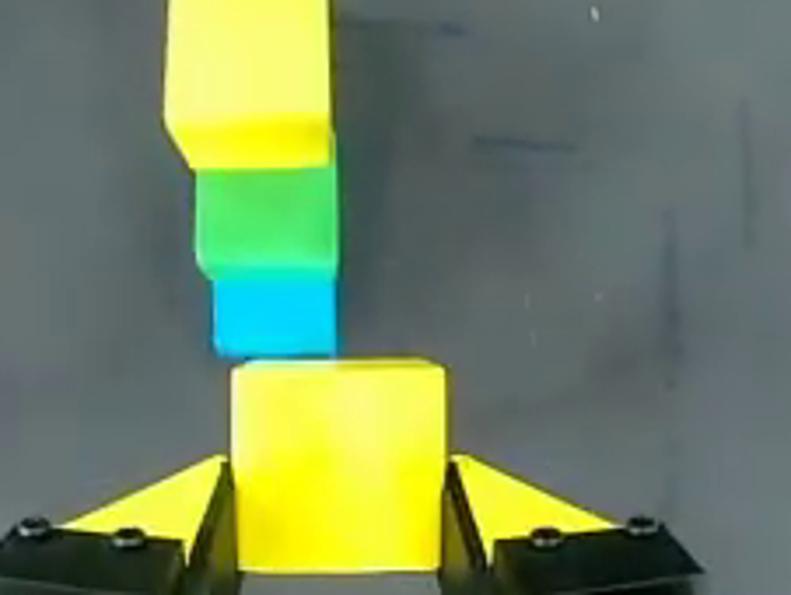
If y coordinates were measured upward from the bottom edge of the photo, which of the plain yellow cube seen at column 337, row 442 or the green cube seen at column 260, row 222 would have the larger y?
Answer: The green cube
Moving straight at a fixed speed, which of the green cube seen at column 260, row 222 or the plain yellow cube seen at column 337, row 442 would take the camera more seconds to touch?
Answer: The green cube
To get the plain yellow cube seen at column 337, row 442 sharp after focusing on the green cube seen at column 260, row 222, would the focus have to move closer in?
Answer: Yes
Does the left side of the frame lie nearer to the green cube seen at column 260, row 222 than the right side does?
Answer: Yes
